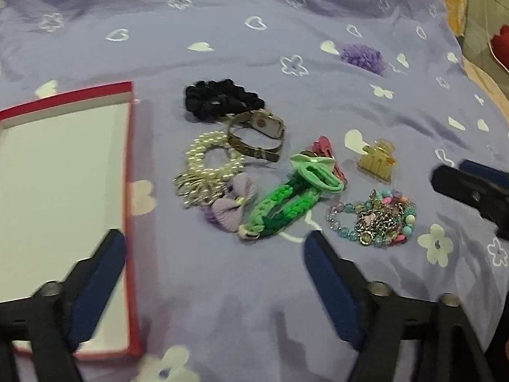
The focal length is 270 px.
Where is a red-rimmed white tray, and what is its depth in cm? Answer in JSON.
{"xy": [41, 189], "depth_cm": 23.6}
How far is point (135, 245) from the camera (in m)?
0.198
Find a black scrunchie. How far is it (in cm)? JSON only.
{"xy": [209, 101], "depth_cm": 29.4}
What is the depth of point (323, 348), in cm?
13.8
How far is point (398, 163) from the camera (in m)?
0.263
